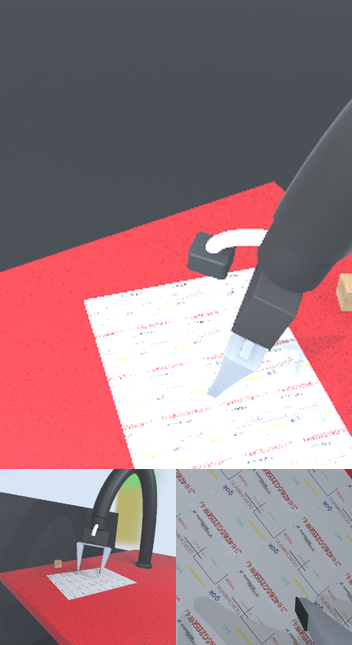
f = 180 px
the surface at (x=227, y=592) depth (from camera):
143 millimetres
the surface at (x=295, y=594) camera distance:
153 millimetres
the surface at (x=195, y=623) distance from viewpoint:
138 millimetres
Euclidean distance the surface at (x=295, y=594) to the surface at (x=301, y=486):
91 millimetres
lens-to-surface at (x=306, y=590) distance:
155 millimetres
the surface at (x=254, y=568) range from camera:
148 millimetres
